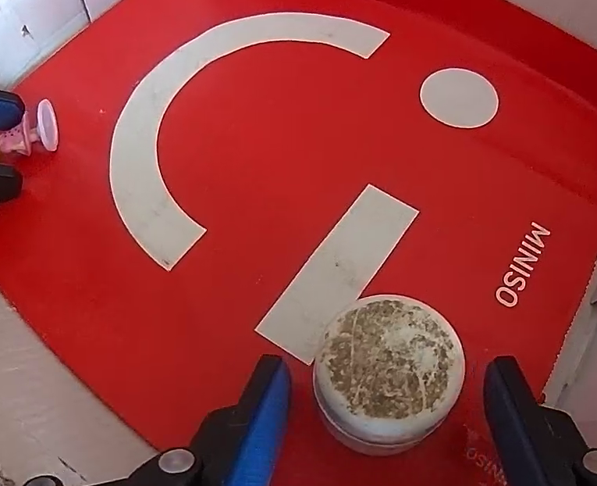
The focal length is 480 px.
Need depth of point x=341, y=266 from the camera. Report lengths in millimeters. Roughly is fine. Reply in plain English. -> Around 141 millimeters.
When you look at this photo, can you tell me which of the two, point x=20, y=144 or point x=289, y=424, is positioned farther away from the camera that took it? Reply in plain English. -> Probably point x=20, y=144.
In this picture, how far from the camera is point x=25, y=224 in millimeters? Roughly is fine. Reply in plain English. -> About 157 millimeters from the camera.
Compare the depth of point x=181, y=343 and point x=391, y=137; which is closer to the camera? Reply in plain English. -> Point x=181, y=343.
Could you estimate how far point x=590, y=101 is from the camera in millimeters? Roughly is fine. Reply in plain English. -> Somewhere near 159 millimeters.
